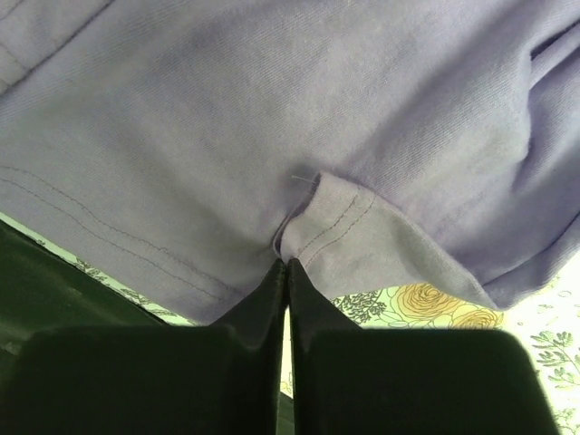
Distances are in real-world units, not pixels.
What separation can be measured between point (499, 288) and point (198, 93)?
0.458 feet

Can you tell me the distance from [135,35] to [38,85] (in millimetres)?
33

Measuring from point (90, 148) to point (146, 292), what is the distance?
0.214 feet

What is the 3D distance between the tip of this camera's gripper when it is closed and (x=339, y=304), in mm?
42

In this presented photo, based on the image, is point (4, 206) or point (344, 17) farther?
point (4, 206)

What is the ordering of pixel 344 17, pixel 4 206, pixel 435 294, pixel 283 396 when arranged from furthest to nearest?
pixel 435 294 > pixel 4 206 > pixel 344 17 > pixel 283 396

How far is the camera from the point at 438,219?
0.485 ft

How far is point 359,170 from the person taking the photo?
0.131 metres

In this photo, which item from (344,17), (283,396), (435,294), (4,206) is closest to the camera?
(283,396)

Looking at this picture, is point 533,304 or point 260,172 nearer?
point 260,172

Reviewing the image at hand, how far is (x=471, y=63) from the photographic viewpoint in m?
0.111

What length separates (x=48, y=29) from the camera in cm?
9.8

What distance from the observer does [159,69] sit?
107 millimetres

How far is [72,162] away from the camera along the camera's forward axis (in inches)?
4.79

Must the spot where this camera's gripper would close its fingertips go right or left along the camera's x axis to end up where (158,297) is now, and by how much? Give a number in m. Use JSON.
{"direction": "left", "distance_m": 0.056}

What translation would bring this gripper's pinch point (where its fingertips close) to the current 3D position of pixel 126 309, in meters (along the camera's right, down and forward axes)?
(-0.074, 0.021, 0.013)

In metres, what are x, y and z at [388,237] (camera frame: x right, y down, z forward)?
(0.039, 0.007, 0.144)

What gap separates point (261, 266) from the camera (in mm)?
152

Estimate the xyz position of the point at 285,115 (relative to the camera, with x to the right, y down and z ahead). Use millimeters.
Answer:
(-1, -35, 118)

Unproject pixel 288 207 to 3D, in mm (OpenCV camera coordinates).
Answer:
(-1, -5, 137)

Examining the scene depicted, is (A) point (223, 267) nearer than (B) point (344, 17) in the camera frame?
No

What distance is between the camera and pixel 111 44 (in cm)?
10.0

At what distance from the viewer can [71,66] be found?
102 mm

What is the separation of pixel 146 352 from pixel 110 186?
0.364 ft

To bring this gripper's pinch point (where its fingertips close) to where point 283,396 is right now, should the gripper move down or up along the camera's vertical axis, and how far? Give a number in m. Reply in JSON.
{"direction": "down", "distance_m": 0.023}

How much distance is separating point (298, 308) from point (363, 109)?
0.072 meters

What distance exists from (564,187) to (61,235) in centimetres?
19.3
